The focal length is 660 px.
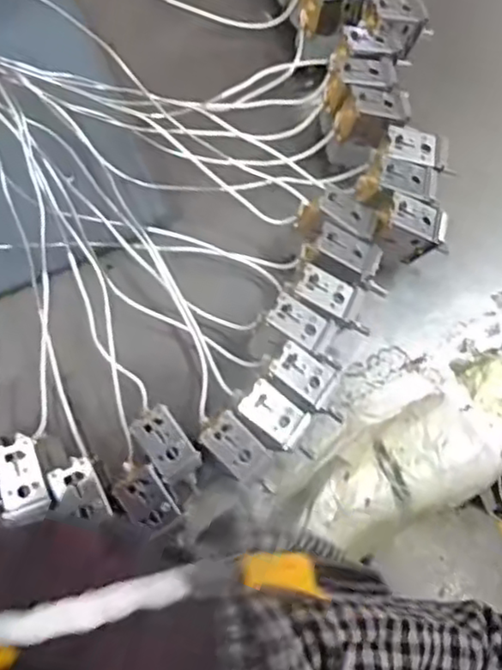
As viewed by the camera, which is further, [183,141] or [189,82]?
[189,82]

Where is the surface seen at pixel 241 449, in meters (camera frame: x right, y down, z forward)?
(-0.005, 0.061, 0.352)

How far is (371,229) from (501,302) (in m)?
0.115

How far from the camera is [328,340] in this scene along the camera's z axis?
37.7 centimetres

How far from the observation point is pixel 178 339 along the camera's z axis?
432mm

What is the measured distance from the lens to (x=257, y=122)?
1.628 ft

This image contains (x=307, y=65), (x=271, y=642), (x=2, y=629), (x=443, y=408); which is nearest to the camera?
(x=2, y=629)

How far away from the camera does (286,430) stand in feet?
1.182

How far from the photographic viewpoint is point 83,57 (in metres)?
0.525

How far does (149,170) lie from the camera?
464 millimetres

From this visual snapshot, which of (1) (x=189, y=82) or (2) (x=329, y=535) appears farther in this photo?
(1) (x=189, y=82)

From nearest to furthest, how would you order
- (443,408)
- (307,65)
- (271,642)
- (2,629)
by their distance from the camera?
(2,629) → (271,642) → (443,408) → (307,65)

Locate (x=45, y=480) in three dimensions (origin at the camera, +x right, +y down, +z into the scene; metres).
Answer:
(-0.103, 0.073, 0.329)

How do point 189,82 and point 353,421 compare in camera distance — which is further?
point 189,82

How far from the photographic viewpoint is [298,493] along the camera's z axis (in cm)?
39.8

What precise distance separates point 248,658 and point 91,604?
0.216ft

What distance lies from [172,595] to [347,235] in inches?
9.40

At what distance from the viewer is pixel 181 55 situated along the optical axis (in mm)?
531

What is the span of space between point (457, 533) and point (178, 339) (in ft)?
3.346

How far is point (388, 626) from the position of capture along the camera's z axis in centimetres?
30.3

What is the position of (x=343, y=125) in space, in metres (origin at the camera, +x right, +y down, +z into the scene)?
(0.061, -0.138, 0.436)

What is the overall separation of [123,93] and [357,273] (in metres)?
0.183

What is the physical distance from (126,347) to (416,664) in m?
0.247
